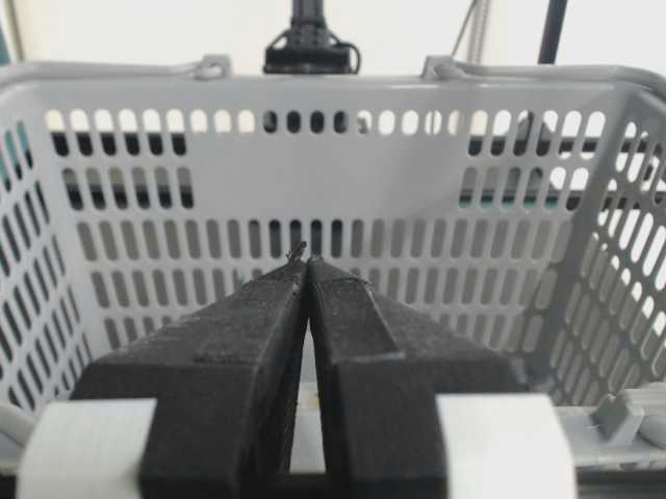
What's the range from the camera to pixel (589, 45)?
1.095 m
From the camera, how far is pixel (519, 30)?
1.085 m
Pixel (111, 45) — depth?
1.099 m
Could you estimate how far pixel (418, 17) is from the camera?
1.062 m
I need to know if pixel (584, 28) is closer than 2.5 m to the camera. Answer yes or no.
yes
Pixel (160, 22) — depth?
1.075 m
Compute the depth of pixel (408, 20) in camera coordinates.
1.065 m
